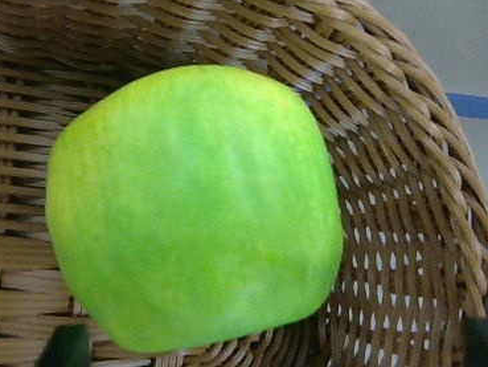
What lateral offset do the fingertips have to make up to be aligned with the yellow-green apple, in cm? 2.1 centimetres left
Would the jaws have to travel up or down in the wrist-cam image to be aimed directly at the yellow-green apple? up
